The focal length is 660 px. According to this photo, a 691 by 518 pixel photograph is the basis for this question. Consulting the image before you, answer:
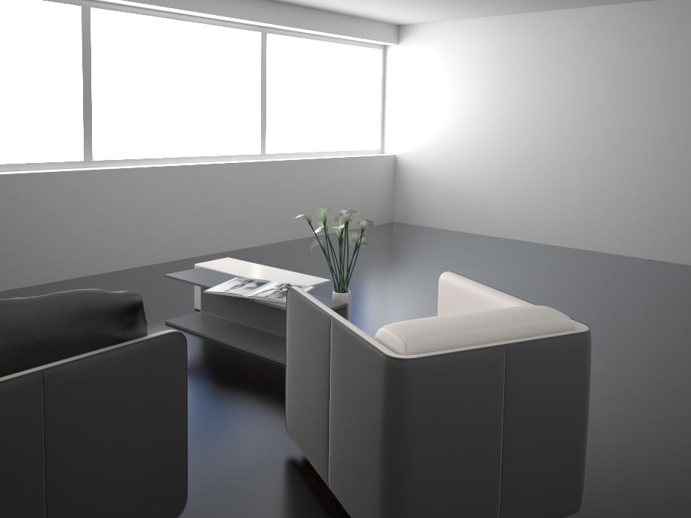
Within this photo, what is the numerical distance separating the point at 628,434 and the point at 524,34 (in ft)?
16.9

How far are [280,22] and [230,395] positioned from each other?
449 cm

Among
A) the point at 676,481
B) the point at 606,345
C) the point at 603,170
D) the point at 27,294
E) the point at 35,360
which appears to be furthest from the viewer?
the point at 603,170

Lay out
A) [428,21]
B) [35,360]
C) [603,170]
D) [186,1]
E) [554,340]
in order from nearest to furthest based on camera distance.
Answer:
1. [35,360]
2. [554,340]
3. [186,1]
4. [603,170]
5. [428,21]

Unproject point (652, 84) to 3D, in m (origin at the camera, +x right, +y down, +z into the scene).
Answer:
(2.96, -1.67, 6.16)

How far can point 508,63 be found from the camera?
7096mm

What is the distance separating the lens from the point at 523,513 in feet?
7.11

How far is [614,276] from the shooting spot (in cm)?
574

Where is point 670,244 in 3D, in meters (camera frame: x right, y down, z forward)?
(3.12, -0.15, 6.33)

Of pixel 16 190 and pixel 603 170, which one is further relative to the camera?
pixel 603 170

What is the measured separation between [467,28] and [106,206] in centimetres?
448

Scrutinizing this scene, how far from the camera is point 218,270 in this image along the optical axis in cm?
438

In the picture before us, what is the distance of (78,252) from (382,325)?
2651mm

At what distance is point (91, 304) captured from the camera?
190cm

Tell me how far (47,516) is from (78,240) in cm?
383

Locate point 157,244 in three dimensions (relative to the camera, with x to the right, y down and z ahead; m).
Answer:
(-1.67, -0.14, 5.90)

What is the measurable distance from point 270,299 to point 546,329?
1867 millimetres

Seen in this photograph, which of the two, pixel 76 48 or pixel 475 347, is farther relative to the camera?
pixel 76 48

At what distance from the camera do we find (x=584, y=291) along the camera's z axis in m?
5.23

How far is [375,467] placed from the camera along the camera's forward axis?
2.02m

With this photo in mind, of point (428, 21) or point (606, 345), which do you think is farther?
point (428, 21)

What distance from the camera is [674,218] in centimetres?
627

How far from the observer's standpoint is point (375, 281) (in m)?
5.44
